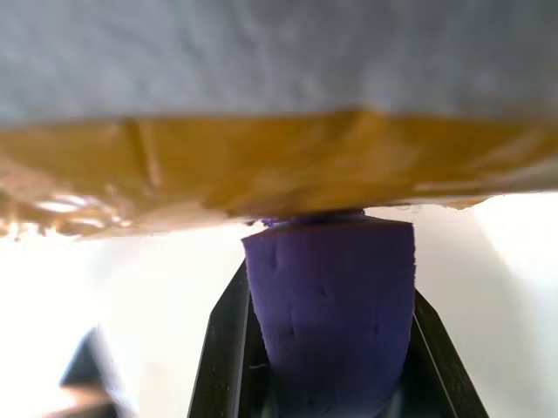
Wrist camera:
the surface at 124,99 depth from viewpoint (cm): 4.6
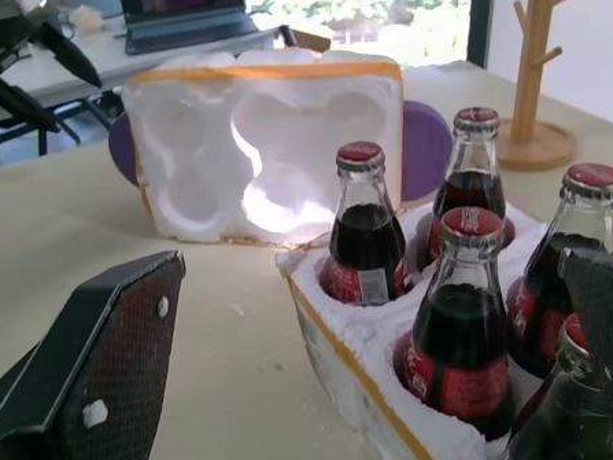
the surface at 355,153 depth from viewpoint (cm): 30.7
